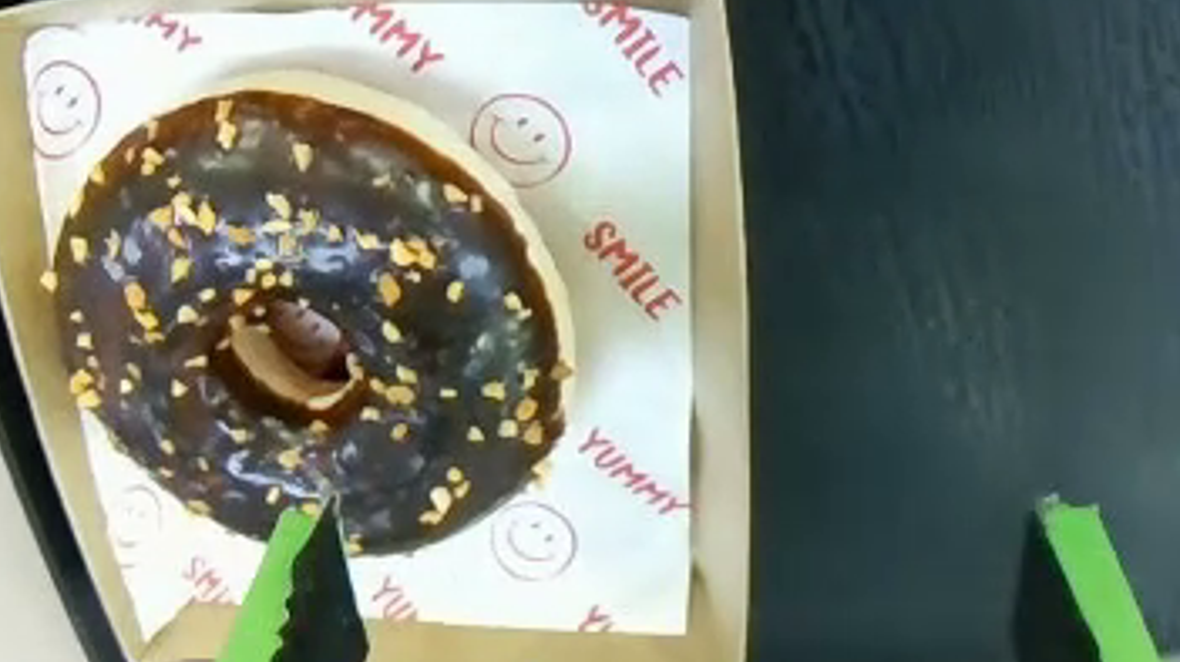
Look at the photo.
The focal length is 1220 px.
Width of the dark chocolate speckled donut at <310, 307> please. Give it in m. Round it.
Side to side, the width of the dark chocolate speckled donut at <310, 307> is about 0.08 meters.
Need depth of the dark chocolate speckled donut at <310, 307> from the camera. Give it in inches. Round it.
The z-distance from the camera to the dark chocolate speckled donut at <310, 307> is 7 inches.
